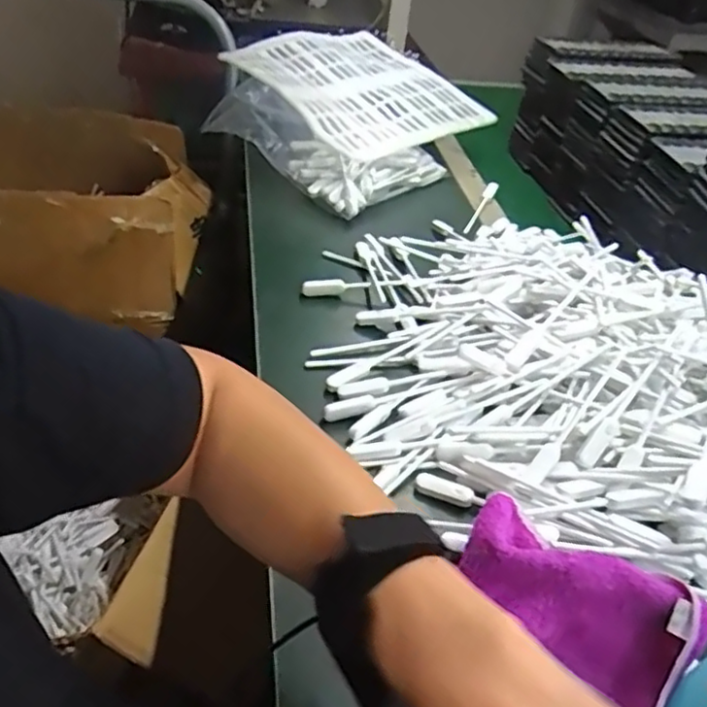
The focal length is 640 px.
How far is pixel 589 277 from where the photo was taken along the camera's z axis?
2.043ft

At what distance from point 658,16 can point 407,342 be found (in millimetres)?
2033

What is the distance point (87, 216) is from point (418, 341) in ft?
1.664

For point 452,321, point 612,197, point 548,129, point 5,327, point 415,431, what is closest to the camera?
point 5,327

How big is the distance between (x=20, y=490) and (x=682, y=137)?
72.0cm

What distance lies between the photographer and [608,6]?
218.3cm

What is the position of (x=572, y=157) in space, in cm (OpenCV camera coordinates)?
(28.7, -25.6, 84.4)

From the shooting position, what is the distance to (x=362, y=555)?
0.931 feet

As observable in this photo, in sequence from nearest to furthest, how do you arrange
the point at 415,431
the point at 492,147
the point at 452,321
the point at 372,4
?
the point at 415,431 → the point at 452,321 → the point at 492,147 → the point at 372,4

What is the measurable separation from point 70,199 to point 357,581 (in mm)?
735

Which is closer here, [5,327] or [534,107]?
[5,327]

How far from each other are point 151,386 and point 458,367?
0.301 m

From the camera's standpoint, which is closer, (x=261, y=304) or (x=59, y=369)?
(x=59, y=369)

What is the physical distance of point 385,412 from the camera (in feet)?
1.786

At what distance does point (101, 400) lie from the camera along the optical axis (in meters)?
0.305

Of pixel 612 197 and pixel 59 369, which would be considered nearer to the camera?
pixel 59 369

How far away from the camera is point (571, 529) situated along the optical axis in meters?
0.460

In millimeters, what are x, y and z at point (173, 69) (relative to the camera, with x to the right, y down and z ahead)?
(-407, -642, 1457)

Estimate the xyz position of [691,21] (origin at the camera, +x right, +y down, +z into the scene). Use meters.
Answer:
(1.026, -1.005, 1.954)

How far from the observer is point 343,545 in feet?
0.951

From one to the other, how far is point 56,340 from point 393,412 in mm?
316

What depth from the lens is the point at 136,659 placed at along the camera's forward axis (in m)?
0.562

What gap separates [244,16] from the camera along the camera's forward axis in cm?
135.9
